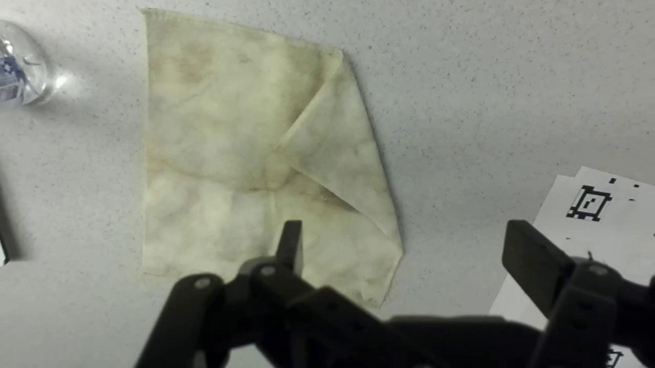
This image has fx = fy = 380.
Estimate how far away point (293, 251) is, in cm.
12.9
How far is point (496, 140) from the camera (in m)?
0.374
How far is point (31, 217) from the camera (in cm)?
39.7
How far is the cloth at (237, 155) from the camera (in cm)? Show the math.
Actual span: about 23.9 cm
Opposite edges: (144, 140), (386, 179)
Span in pixels = sqrt((386 - 144)^2 + (179 - 140)^2) = 245 px
Depth = focal length * actual span / span in pixels = 380 * 23.9 / 245 = 37.1 cm
